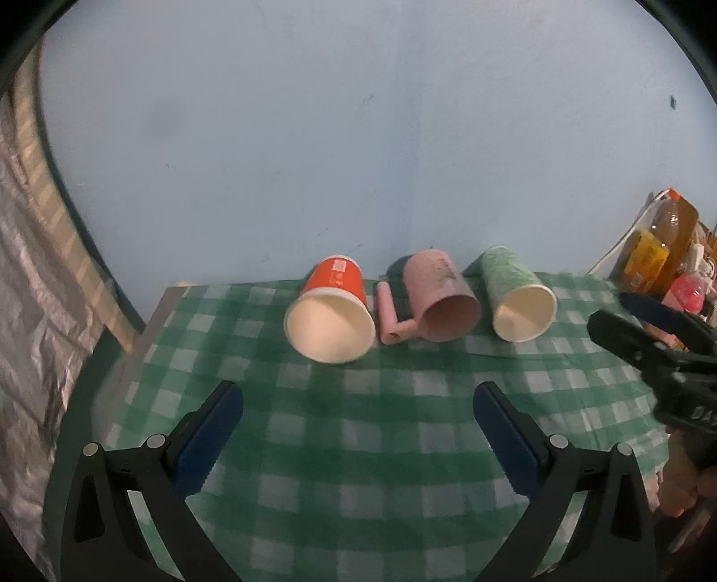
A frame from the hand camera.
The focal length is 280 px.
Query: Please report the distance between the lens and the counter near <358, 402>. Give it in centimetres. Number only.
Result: 25.0
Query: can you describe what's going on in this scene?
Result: three cups are lying on their sides on a green and white checkered cloth, with their open ends facing the camera. a plain light blue wall is behind them, and black gripper jaws show at the bottom. off to the right there's a bottle, some other clutter and part of a hand by another black gripper.
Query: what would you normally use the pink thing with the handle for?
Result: it's a mug, so it's normally used for drinking things like coffee or tea.
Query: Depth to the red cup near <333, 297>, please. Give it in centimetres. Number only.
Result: 24.7
